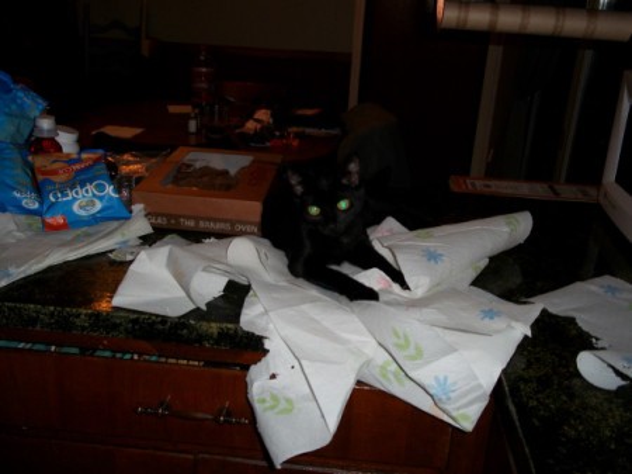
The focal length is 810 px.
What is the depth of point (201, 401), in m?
0.883
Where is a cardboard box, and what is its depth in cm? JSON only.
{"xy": [208, 190], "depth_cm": 105.6}
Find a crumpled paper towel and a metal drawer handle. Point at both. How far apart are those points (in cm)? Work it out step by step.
Crumpled paper towel: pixel (357, 335), depth ≈ 83.7 cm
Metal drawer handle: pixel (198, 417), depth ≈ 87.6 cm
Offset in the image plane ≈ 19.4 cm
Depth offset = 87.6 − 83.7 = 3.9 cm
Total distance = √(offset in the image plane² + depth offset²) = √(19.4² + 3.9²) = 19.8 cm
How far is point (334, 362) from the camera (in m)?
0.813
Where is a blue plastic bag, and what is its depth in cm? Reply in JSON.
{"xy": [76, 190], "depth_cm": 99.2}
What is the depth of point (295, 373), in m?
0.831
